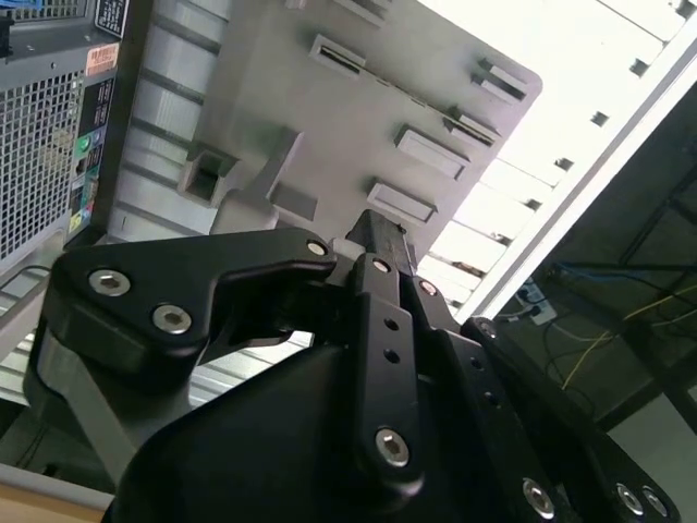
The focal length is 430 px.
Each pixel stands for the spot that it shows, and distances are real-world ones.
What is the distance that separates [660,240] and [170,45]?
138.0cm

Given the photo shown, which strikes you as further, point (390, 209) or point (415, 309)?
point (390, 209)

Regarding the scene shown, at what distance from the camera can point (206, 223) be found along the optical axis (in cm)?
38.5

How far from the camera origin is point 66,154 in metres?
0.286

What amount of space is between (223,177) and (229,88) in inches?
2.61

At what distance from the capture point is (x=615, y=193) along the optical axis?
1167 millimetres

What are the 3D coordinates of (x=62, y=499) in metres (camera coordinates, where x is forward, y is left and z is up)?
(0.853, 0.569, -0.483)

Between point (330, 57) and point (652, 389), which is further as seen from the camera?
point (652, 389)

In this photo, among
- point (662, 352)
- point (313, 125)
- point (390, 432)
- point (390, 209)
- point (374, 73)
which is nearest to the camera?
point (390, 432)

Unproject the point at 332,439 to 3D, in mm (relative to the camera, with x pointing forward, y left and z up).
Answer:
(72, 2, -30)

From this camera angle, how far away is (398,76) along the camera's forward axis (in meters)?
0.306

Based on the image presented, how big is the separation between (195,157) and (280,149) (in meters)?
0.070

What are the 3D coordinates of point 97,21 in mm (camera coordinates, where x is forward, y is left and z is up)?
(276, 161, 153)

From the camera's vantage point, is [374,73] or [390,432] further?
[374,73]

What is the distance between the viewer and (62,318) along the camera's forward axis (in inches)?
2.79

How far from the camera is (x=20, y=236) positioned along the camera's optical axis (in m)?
0.270

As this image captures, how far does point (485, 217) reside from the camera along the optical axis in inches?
14.61

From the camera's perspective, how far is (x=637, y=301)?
133.2cm

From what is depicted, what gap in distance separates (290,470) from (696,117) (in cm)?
137.2

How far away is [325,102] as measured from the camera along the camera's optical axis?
0.318 m

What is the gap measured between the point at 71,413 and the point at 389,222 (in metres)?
0.120

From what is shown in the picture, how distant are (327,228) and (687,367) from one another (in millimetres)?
1631

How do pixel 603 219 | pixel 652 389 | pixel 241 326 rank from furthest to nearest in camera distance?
pixel 652 389, pixel 603 219, pixel 241 326
